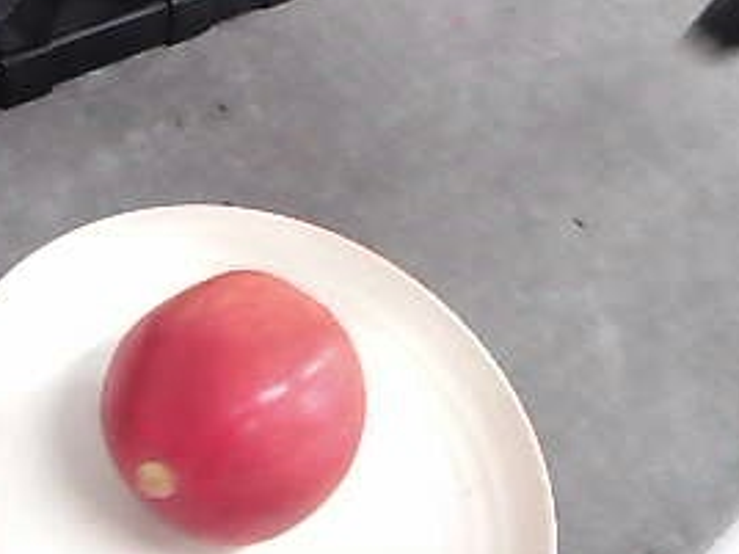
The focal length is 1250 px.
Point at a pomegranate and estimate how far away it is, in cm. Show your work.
Location: (233, 395)
Endpoints: (142, 500), (329, 313)
Span in pixels = sqrt((329 - 142)**2 + (500 - 313)**2) = 264 px
True span ~ 7.7 cm
Distance = focal length * true span / span in pixels = 1250 * 7.7 / 264 = 36.5 cm
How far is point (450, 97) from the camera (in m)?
0.604
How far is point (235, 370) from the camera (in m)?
0.359
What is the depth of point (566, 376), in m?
0.498
